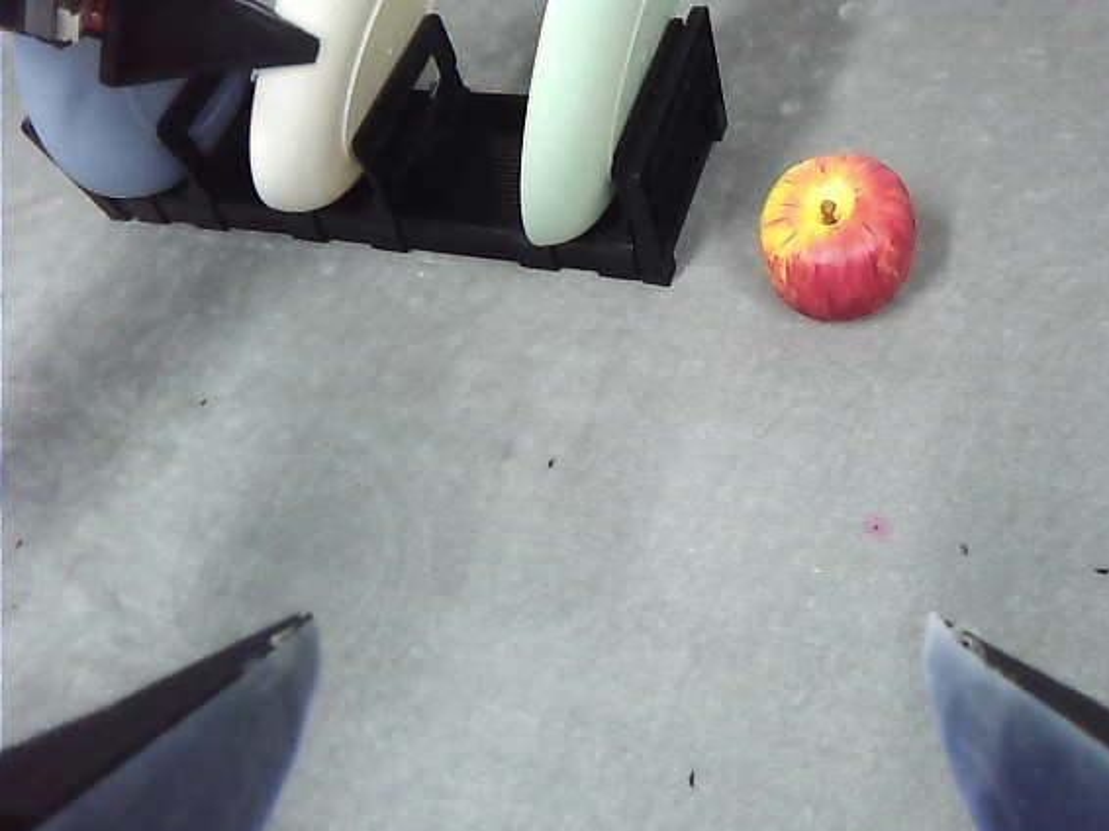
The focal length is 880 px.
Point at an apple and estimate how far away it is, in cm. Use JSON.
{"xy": [837, 214], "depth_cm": 39.3}
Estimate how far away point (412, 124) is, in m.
0.532
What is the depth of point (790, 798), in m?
0.344
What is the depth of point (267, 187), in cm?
43.7
